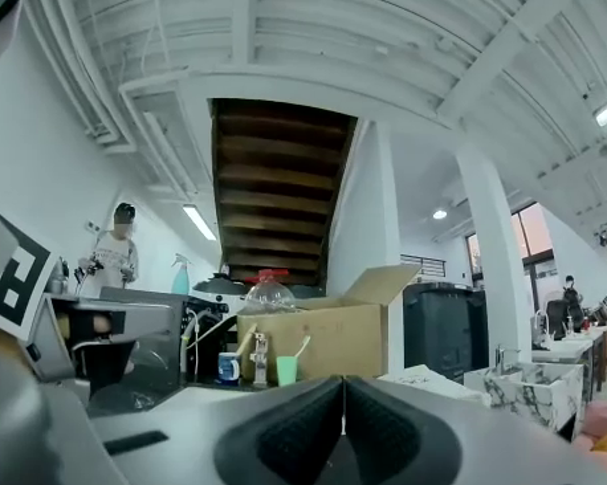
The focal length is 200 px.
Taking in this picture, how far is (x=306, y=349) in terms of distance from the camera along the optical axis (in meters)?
0.647

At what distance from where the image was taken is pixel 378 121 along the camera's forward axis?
1.486 metres

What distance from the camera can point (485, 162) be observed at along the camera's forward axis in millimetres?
1245

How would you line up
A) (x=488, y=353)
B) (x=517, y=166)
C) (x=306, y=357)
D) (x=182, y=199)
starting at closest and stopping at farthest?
(x=306, y=357) < (x=488, y=353) < (x=517, y=166) < (x=182, y=199)

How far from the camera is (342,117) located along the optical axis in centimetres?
176.3

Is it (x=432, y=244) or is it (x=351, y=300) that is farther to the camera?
(x=432, y=244)

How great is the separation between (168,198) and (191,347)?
2.632m

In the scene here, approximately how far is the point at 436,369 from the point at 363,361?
0.643 metres

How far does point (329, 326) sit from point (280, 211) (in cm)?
173.1

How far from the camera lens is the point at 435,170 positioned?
329.1 cm

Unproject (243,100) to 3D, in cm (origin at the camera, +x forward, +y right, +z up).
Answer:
(167.1, -57.5, 127.9)

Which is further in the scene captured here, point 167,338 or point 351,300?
point 351,300

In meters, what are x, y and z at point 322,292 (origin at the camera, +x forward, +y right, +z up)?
(1.877, 0.178, -0.477)

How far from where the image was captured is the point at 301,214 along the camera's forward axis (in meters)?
2.271

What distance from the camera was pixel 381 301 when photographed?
741 mm

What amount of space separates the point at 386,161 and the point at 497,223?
0.933 metres

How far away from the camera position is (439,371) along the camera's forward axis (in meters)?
0.835

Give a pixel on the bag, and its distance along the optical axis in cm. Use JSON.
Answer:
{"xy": [432, 382], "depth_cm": 31.2}
